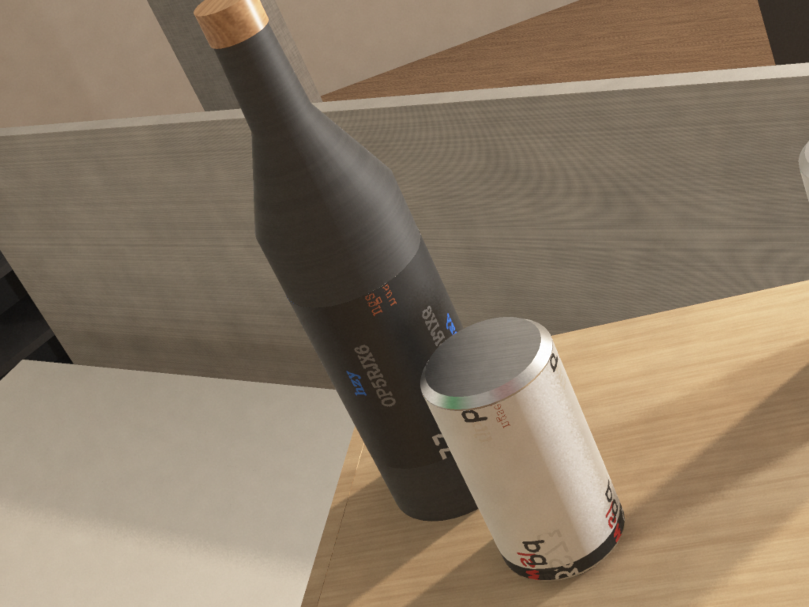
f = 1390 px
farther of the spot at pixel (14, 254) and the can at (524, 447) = The spot at pixel (14, 254)
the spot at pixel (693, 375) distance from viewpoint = 77.8 centimetres
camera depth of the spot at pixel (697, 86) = 112.5 centimetres
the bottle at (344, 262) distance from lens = 67.1 centimetres
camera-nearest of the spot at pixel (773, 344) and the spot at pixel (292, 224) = The spot at pixel (292, 224)
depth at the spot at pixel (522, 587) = 69.4 centimetres
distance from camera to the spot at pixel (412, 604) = 71.6 centimetres
